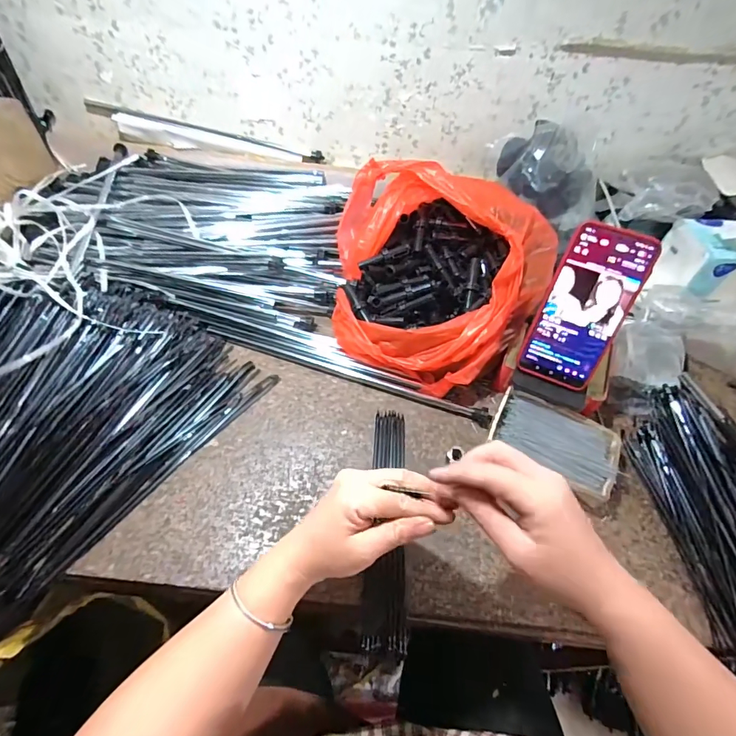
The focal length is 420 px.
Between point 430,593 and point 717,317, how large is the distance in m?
0.516

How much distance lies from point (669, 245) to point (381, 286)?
440 millimetres

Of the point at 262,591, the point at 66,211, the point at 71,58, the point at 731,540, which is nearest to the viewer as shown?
the point at 262,591

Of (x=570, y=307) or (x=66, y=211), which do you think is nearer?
(x=570, y=307)

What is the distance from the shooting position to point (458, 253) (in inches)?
22.19

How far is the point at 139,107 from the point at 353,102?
349 mm

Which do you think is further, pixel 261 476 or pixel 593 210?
pixel 593 210

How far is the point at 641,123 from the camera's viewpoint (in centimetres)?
64.4

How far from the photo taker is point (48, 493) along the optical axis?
1.318ft

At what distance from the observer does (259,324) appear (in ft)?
1.816

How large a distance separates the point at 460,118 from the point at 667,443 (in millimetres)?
545

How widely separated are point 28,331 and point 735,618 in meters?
0.739

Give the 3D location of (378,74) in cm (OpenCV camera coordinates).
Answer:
(1.6, -43.0, 61.7)

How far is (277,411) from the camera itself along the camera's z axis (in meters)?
0.493

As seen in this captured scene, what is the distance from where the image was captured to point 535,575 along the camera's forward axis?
0.262 meters

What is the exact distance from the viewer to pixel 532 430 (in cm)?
45.7

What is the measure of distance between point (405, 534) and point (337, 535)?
0.049 metres

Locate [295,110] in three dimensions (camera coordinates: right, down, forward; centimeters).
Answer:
(-11.4, -40.8, 66.9)

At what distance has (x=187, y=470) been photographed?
0.446m

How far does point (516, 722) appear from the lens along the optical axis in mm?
527

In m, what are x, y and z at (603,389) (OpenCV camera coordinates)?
(0.267, 0.024, 0.479)

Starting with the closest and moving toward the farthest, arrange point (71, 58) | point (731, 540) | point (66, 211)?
1. point (731, 540)
2. point (66, 211)
3. point (71, 58)
